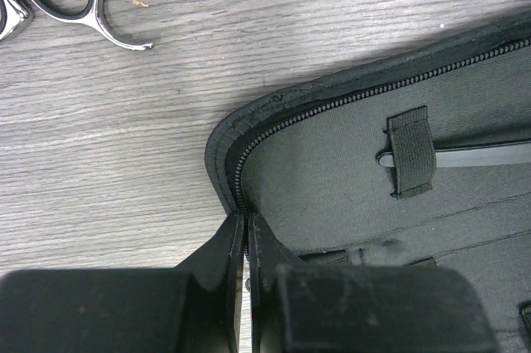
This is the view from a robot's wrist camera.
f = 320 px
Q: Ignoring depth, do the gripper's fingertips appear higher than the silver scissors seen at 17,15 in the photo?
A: No
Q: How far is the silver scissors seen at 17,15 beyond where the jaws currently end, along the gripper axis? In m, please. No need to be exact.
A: 0.03 meters
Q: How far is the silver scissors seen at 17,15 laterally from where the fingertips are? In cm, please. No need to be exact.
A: Left by 7 centimeters
